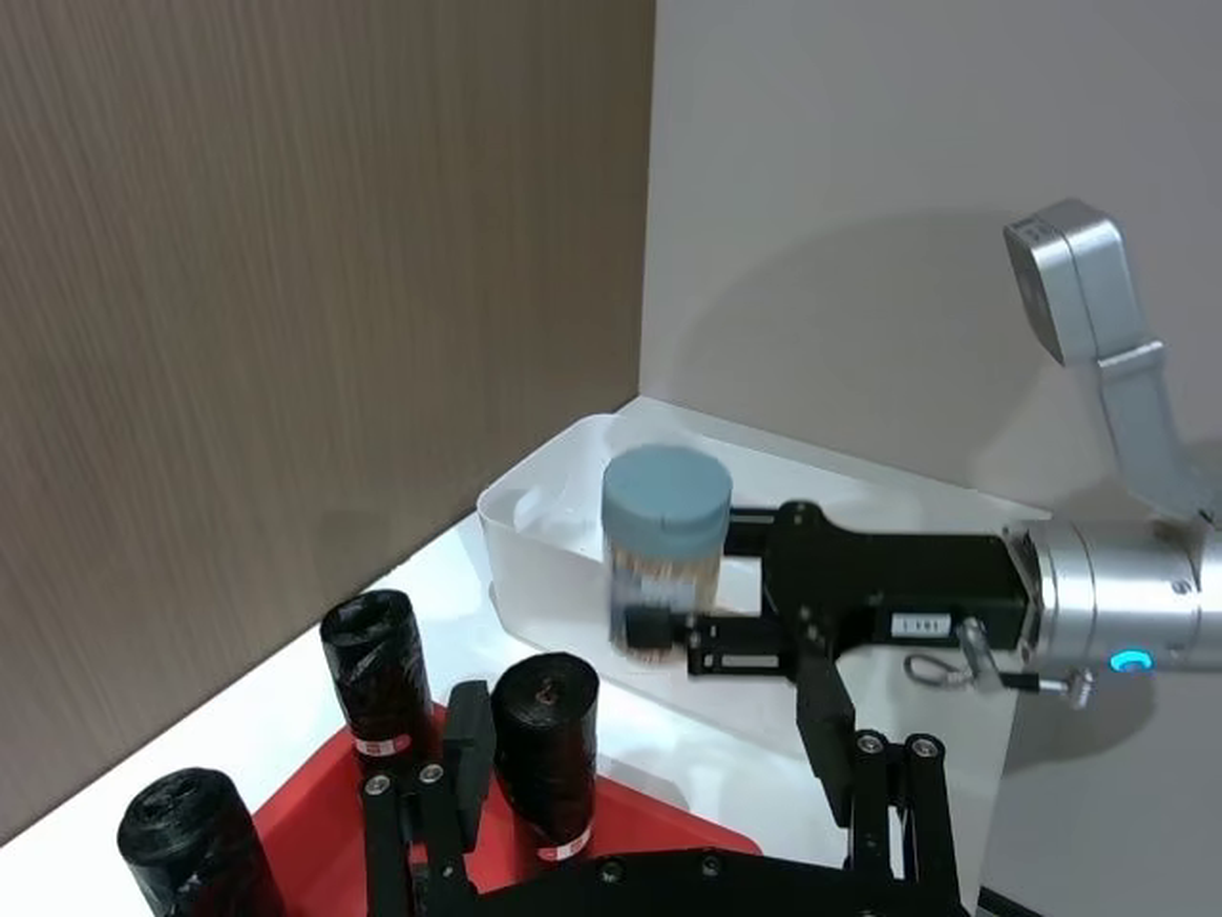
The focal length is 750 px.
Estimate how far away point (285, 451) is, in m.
0.54
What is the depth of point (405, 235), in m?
0.57
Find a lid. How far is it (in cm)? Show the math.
Position in the image: (663, 491)
Edge pixels: (602, 496), (727, 507)
Apparent size = √((727 − 602)² + (507 − 496)²) = 125 px
Physical size ≈ 4.6 cm
Distance = focal length × physical size / apparent size = 750 × 4.6 / 125 = 27.6 cm
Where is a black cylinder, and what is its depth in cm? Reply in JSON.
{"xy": [188, 841], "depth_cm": 28.6}
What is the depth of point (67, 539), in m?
0.42
